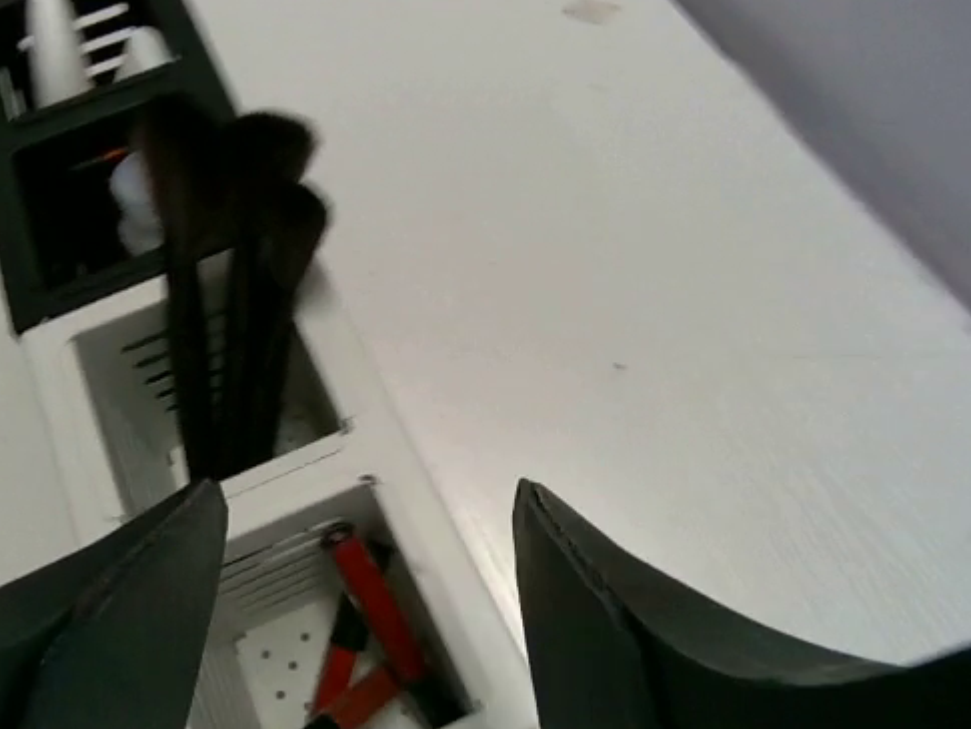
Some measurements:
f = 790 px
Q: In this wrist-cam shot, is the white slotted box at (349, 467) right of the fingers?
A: no
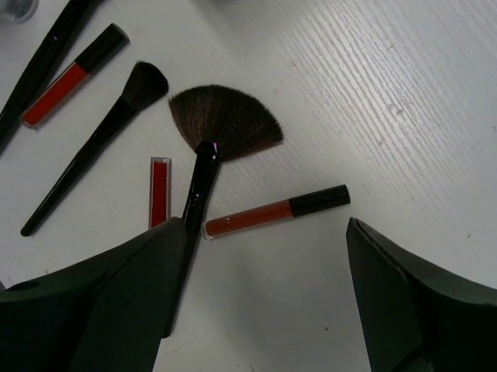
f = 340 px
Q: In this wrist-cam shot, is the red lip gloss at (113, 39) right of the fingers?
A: no
